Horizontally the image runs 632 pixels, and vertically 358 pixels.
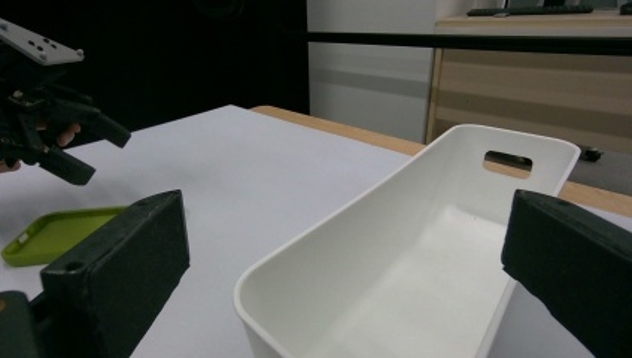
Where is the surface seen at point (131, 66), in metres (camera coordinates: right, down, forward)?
(-0.598, -0.366, 1.050)

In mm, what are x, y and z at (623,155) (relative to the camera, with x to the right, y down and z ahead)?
(1640, -121, 1712)

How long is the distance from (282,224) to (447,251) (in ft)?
0.533

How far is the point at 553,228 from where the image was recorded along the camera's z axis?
0.076 m

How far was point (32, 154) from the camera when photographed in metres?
0.285

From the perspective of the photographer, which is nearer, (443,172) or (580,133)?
(443,172)

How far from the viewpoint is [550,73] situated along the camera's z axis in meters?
1.160

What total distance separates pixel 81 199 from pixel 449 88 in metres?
1.413

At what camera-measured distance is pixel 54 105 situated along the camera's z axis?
0.335 metres

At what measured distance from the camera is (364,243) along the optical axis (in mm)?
227

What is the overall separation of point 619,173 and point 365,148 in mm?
1747

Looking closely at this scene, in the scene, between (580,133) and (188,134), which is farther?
(580,133)

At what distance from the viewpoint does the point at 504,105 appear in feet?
4.269

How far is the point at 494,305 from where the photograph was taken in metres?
0.238

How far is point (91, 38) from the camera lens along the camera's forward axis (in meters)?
0.948

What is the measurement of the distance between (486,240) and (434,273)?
7.2 centimetres

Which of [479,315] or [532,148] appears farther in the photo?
[532,148]
